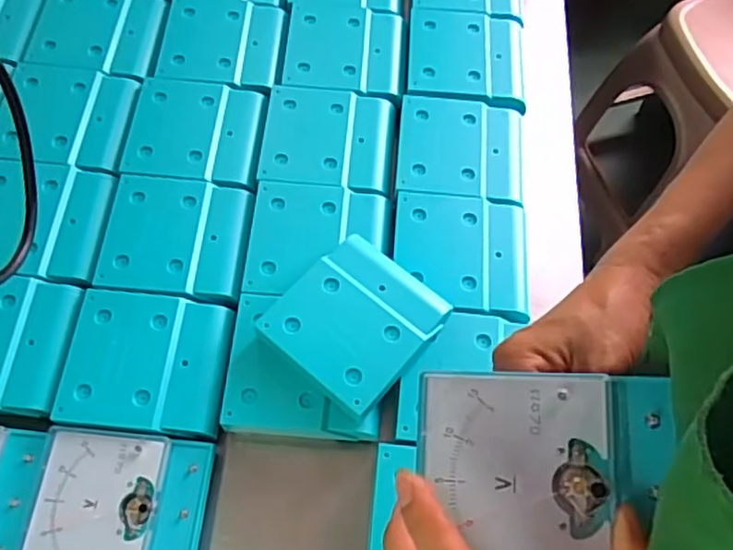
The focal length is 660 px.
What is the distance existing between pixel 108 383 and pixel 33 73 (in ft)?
0.970

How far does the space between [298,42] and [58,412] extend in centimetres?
37.7

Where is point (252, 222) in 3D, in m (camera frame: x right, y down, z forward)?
(-0.093, -0.043, 0.545)

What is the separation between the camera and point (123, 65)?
23.46 inches

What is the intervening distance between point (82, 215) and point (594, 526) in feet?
1.442

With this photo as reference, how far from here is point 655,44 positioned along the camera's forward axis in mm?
1155

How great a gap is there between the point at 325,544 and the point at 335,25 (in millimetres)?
454

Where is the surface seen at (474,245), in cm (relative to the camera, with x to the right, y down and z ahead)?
(8.7, -2.4, 53.9)

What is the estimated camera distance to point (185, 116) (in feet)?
1.898

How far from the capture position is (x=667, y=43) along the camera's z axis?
1.138 meters

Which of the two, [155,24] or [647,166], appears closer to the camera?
[155,24]

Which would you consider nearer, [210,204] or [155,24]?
[210,204]

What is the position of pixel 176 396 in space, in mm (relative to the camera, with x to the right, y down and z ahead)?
(-137, 88, 480)

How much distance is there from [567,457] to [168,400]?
29.6 cm

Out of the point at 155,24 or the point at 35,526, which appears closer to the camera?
the point at 35,526

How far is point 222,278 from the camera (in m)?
0.519

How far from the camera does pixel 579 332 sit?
0.339 m

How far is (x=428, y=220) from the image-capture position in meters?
0.548

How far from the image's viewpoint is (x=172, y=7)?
24.70 inches

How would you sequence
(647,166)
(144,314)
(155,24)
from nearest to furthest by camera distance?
(144,314) < (155,24) < (647,166)

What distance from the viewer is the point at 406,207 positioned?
0.551 metres

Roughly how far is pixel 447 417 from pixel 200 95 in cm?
40.3

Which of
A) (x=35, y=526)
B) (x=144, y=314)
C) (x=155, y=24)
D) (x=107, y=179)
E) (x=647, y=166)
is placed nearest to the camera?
(x=35, y=526)
